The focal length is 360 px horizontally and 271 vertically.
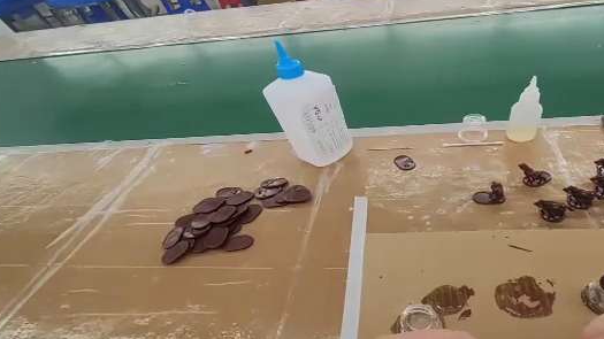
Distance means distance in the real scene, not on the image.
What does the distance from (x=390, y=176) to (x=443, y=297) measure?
0.198 meters

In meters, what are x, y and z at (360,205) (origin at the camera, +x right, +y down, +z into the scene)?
(0.072, 0.055, 0.421)

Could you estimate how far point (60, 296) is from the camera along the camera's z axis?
0.438 m

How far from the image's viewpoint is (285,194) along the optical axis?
47.0 cm

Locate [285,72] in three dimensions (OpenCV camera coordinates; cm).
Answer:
(-1.2, -13.5, 39.4)

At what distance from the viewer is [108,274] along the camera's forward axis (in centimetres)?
44.3

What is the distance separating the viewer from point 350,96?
2.228 feet

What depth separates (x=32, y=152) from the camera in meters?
0.752

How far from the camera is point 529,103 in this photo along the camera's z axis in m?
0.386

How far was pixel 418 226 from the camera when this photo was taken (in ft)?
1.218

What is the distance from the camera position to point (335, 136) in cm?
46.2

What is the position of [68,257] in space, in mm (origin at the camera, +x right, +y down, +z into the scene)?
(-261, 135, 486)

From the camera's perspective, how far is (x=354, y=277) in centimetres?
34.6
